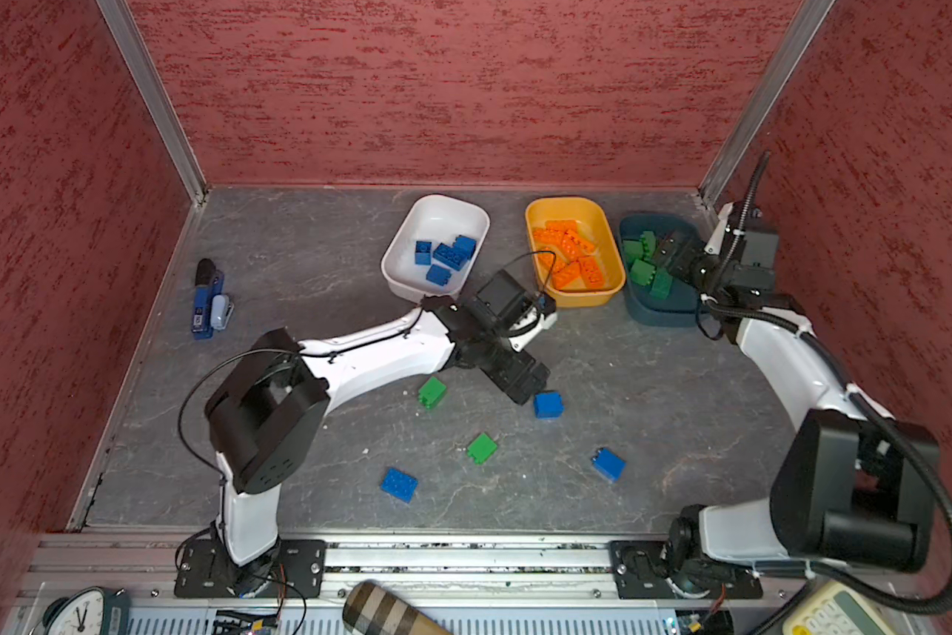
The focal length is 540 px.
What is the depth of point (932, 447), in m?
0.431
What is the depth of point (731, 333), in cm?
64.2
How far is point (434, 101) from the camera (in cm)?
108.1
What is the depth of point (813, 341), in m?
0.544
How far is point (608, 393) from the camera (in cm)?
93.2
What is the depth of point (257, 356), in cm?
49.8
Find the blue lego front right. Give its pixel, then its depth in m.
(608, 463), 0.856 m
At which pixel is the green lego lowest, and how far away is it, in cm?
(483, 447), 85.9 cm
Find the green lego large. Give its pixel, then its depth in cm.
(431, 390), 90.4 cm
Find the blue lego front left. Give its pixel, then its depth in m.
(400, 484), 0.813 m
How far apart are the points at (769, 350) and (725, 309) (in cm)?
8.1
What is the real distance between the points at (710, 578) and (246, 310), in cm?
84.9
